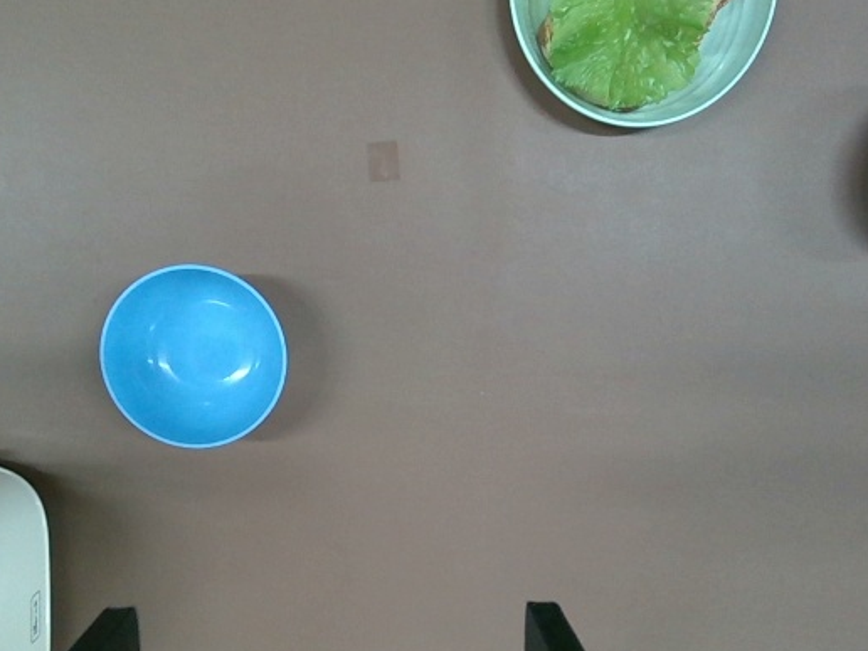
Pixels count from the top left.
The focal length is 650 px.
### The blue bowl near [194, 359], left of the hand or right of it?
left

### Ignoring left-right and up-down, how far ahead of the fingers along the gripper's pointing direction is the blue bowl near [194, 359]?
35.9 cm

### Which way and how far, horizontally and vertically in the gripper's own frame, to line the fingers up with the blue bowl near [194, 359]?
left by 13.6 cm, up by 4.0 cm

